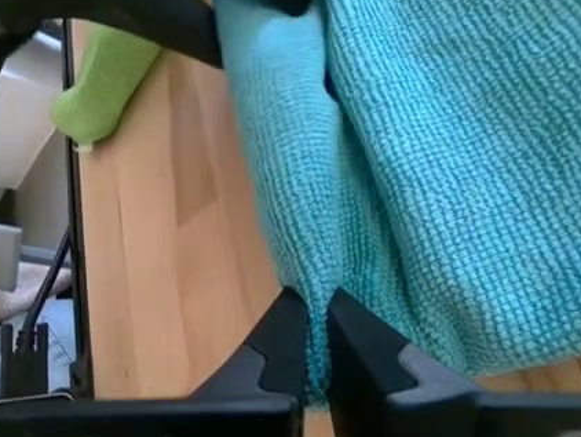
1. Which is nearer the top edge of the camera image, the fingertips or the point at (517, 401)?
the fingertips
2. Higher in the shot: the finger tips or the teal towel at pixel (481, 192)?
the teal towel at pixel (481, 192)
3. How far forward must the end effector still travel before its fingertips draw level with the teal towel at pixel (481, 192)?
0.2 in
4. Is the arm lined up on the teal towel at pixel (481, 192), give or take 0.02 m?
no
